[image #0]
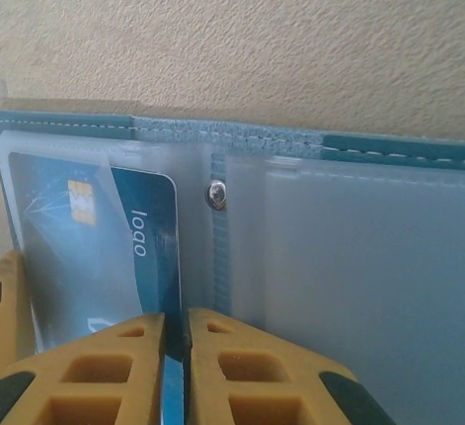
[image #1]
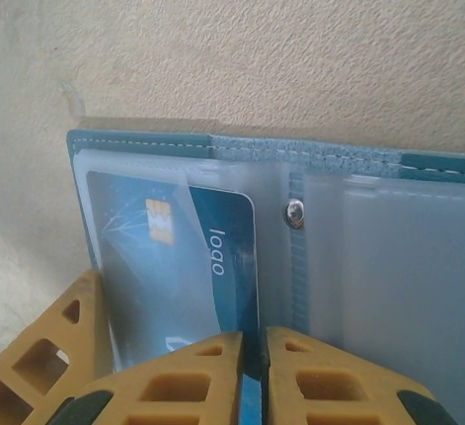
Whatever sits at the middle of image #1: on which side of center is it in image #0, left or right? Left
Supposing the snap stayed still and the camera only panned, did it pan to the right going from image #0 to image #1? No
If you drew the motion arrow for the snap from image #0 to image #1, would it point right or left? Right
